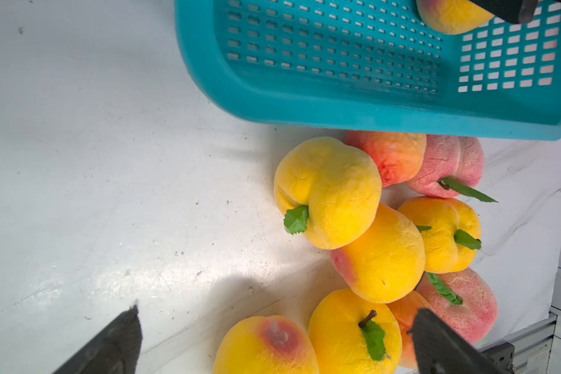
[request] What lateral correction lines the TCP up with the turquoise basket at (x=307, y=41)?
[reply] right: 0.034 metres
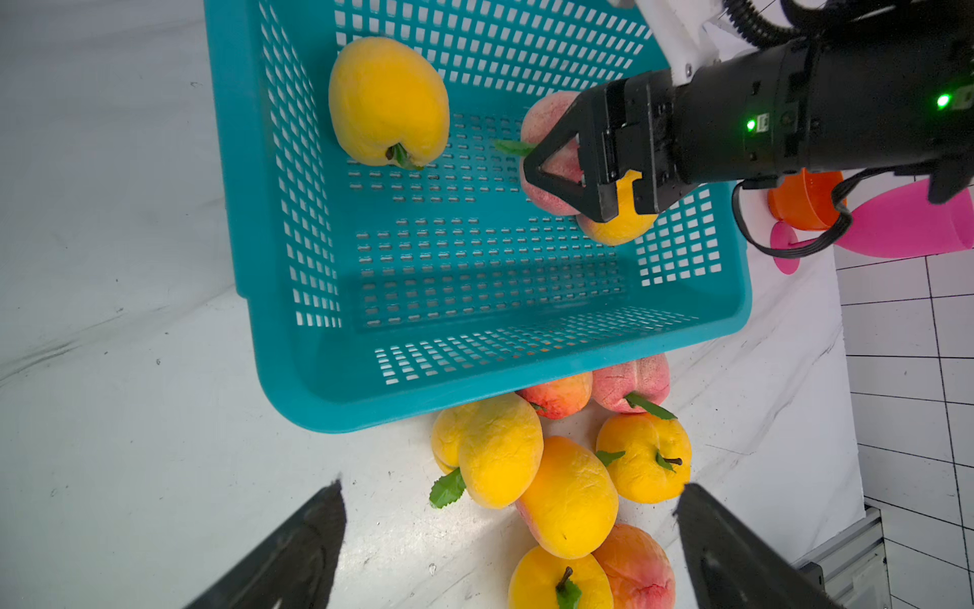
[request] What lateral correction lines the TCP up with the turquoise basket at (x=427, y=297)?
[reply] left: 0.058 metres
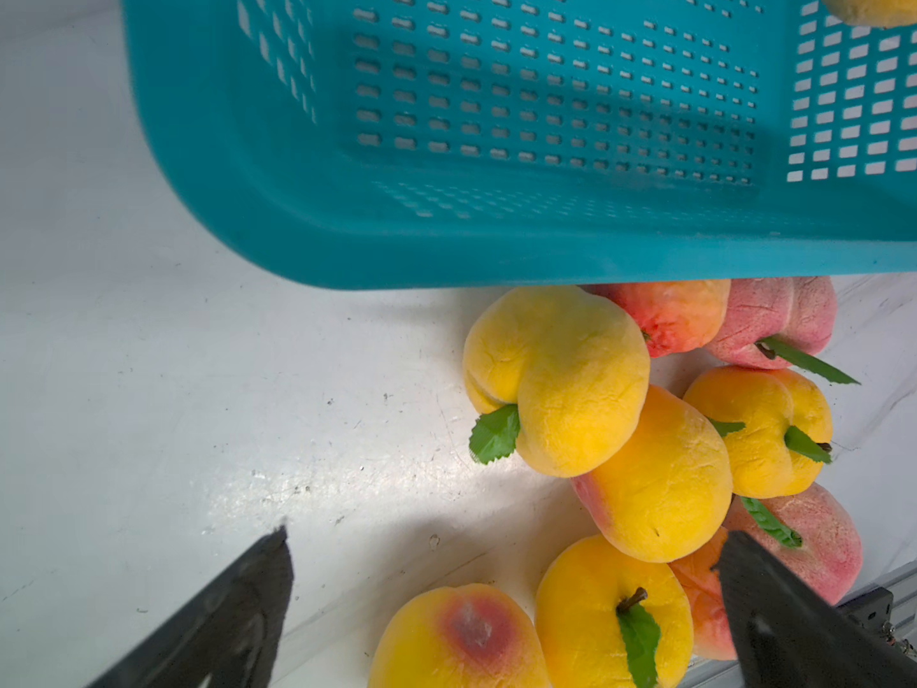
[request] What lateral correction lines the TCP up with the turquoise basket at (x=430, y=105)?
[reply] left: 0.027 metres
